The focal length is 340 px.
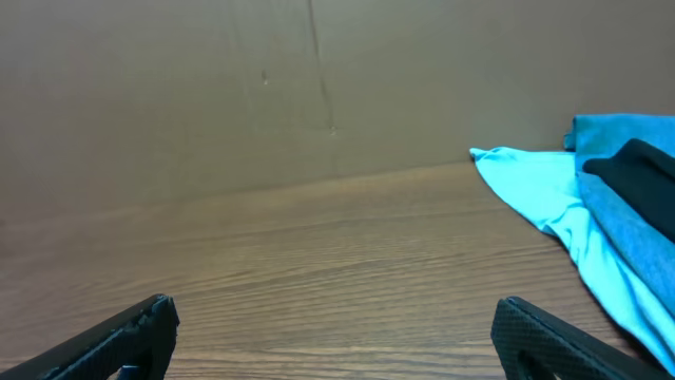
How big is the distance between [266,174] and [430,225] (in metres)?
0.345

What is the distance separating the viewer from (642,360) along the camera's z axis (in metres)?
0.244

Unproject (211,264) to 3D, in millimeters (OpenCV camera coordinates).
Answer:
(-169, 104, 470)

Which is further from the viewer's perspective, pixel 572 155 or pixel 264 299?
pixel 572 155

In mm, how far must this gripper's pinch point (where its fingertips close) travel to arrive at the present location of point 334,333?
249

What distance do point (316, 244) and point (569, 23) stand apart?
1.624 ft

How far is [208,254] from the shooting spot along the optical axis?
1.623ft

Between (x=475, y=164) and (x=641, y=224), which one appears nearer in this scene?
(x=641, y=224)

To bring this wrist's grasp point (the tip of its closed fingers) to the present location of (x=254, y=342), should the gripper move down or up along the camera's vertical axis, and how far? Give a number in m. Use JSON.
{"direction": "down", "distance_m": 0.115}

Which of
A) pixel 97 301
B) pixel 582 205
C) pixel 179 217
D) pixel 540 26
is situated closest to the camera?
pixel 582 205

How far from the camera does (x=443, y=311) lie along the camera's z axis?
0.319 meters

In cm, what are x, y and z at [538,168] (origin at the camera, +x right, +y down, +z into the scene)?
(31.2, -3.1, 51.9)

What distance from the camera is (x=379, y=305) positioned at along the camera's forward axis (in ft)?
1.124

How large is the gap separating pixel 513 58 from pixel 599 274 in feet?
1.197

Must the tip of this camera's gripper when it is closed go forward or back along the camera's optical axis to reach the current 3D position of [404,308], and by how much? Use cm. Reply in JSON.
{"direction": "forward", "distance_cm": 23.7}

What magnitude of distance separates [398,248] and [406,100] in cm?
27.6

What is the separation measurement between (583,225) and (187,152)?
640 millimetres

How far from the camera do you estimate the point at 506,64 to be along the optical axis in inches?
21.20

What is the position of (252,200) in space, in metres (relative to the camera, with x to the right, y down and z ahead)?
(-0.152, 0.022, 0.639)

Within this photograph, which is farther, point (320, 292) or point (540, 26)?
point (540, 26)

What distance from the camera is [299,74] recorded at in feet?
1.906

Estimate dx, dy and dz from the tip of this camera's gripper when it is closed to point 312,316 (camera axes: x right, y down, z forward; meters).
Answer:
(-0.022, 0.095, 0.252)

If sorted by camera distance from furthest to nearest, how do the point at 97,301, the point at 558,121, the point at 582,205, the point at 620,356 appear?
the point at 558,121 → the point at 97,301 → the point at 582,205 → the point at 620,356

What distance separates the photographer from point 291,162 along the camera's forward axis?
64.8 centimetres

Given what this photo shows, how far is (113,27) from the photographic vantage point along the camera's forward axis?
581 millimetres

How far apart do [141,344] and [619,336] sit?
1.094ft

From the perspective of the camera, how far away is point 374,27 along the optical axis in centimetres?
53.9
